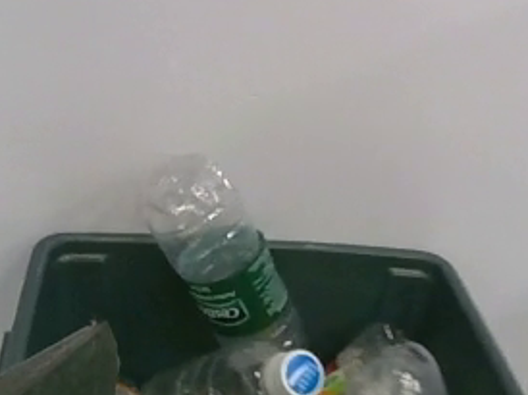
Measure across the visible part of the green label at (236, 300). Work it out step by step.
Physical size ≈ 5.3 cm
Opposite edges: (208, 319), (277, 274)
Size in the image = √((277 - 208)² + (319 - 274)²) = 82 px
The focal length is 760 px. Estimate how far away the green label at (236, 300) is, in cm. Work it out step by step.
Depth = focal length × physical size / size in the image = 760 × 5.3 / 82 = 49.1 cm
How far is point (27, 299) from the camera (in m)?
0.474
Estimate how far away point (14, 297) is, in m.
0.565
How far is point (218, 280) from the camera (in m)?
0.466
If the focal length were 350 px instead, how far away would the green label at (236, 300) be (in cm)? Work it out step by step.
Depth = focal length × physical size / size in the image = 350 × 5.3 / 82 = 22.6 cm
